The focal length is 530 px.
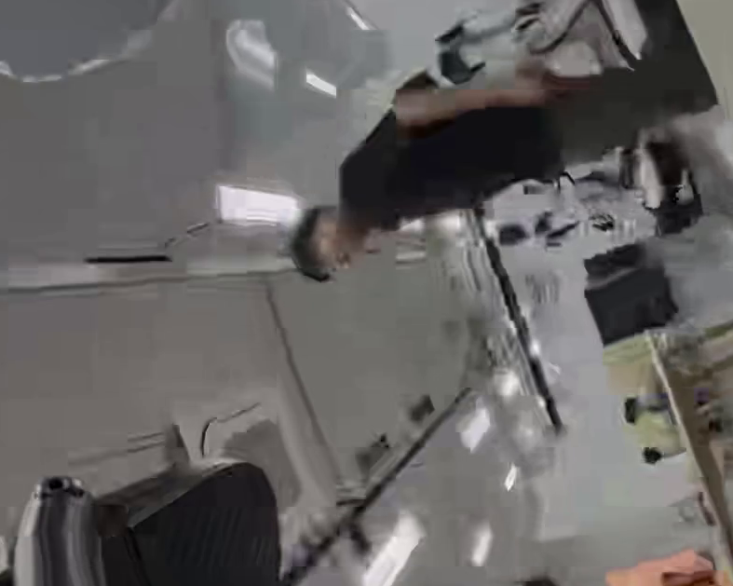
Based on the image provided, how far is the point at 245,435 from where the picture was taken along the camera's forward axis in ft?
11.33

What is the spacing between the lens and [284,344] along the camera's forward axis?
7.07 meters

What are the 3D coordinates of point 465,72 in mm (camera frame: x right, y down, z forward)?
(427, -1045, 2347)

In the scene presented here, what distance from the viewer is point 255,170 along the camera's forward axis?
22.822 feet

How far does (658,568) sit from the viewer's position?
6.09 meters

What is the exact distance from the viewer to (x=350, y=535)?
4574 mm

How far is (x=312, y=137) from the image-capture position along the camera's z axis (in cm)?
662.3

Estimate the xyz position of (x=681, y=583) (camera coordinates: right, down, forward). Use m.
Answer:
(4.017, 4.455, 6.057)

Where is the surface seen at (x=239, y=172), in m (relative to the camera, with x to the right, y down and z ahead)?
(-1.760, -1.517, 7.060)

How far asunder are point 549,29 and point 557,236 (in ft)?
5.83

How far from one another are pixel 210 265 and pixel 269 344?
6.456 feet

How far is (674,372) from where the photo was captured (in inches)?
62.42

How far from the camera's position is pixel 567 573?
6585 millimetres

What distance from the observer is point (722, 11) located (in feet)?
2.02

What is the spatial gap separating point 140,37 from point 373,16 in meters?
2.50

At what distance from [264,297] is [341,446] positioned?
227.6 centimetres
